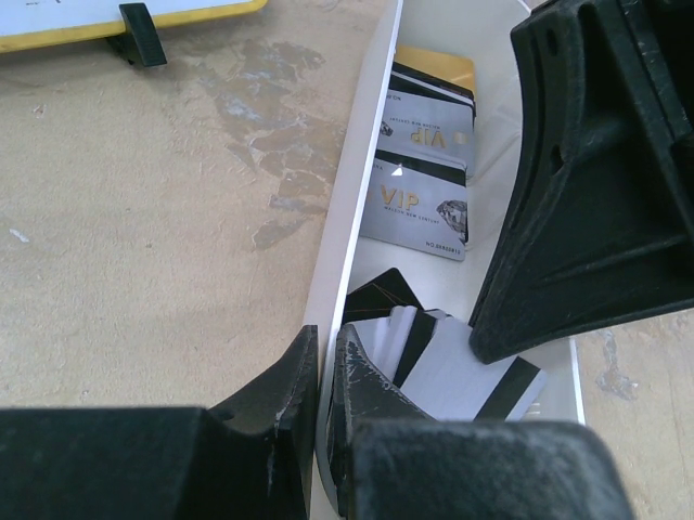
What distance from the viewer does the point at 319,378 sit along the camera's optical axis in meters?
0.120

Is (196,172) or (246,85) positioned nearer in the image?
(196,172)

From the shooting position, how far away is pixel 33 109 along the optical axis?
21.5 centimetres

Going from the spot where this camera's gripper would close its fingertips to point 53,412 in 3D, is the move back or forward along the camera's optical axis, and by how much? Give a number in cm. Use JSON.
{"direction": "back", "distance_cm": 11.5}

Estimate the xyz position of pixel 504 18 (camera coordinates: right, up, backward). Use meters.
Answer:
(0.109, 0.175, -0.298)

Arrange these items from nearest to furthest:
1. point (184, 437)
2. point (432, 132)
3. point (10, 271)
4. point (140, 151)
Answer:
point (184, 437) → point (10, 271) → point (140, 151) → point (432, 132)

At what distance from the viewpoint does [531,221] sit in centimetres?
13.9

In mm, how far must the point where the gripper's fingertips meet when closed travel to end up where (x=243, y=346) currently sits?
73

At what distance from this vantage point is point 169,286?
20.3cm

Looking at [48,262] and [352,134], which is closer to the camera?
[48,262]

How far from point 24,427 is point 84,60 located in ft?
0.904

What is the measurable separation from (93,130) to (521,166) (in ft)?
0.703

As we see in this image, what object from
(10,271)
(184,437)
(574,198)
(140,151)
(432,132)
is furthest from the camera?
(432,132)

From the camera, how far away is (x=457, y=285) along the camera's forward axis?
0.875 feet

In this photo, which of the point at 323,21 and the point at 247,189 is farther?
the point at 323,21

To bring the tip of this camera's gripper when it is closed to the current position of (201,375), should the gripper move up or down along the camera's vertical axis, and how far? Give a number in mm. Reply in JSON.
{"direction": "down", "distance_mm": 26}

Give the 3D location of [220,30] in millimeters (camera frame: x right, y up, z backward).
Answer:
(-90, 160, -287)

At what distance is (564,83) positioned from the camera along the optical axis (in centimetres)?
11.6

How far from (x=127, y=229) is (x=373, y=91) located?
14.1cm

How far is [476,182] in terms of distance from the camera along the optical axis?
29.4 centimetres

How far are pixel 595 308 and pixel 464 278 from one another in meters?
0.125

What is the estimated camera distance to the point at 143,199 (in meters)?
0.217

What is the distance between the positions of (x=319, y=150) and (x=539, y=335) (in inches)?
7.12

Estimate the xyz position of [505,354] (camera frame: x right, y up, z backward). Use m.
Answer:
(0.059, -0.035, -0.160)

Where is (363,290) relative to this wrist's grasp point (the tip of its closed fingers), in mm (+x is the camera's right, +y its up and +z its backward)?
(14, 12, -59)

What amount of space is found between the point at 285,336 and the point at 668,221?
6.45 inches

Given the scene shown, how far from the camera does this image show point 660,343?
315 mm
